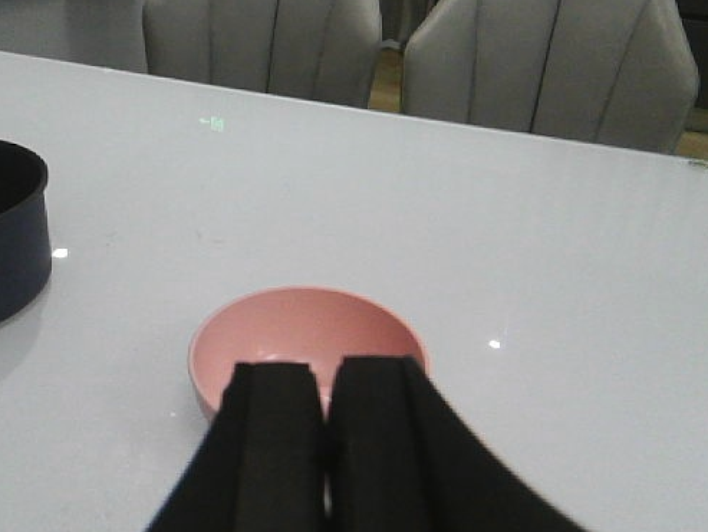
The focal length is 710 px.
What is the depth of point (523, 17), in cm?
126.4
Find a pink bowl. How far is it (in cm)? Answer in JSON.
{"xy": [308, 325], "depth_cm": 46.2}
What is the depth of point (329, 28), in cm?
135.0
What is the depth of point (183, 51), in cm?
140.8
